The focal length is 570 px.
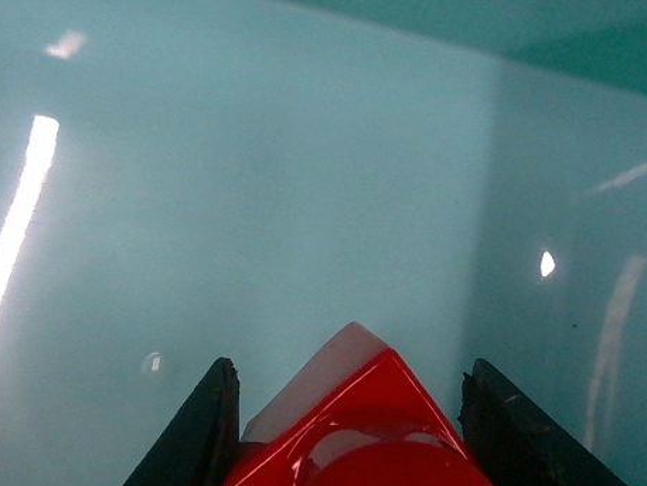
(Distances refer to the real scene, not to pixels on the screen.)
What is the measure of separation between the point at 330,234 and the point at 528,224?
0.058 meters

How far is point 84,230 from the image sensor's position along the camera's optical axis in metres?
0.153

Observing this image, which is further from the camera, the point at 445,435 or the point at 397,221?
the point at 397,221

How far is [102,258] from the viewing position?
0.499 feet

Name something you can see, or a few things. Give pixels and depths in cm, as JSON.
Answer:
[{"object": "red block", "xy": [374, 481], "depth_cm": 6.8}]

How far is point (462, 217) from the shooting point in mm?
166

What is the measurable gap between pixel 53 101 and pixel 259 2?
0.065m

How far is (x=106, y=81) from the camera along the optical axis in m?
0.159

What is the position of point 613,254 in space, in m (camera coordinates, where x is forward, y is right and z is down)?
(0.170, 0.084, 0.003)

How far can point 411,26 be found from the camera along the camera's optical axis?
0.161 m

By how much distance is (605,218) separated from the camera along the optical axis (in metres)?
0.171

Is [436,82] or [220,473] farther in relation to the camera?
[436,82]

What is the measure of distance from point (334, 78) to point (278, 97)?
1.8cm

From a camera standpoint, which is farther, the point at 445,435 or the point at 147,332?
the point at 147,332

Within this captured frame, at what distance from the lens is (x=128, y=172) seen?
156mm

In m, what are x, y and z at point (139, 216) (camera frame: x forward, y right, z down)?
(0.155, -0.051, -0.007)

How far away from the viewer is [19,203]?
5.97 inches

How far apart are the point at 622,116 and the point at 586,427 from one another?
0.298ft
